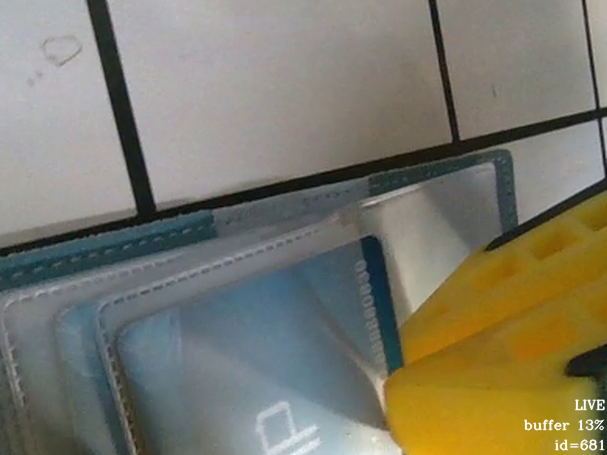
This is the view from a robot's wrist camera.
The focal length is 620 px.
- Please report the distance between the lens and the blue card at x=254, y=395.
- approx. 0.099 meters
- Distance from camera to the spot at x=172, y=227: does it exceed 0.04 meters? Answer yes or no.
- yes
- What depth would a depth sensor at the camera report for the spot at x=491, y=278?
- approx. 0.130 meters
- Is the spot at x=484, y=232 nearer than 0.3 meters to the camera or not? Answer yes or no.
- yes
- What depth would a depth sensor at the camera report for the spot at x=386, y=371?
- approx. 0.122 meters
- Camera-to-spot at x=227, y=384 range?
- approx. 0.096 meters
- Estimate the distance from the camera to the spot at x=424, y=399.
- approx. 0.105 meters
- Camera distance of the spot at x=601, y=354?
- approx. 0.088 meters
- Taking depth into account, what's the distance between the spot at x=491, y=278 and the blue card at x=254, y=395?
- approx. 0.058 meters
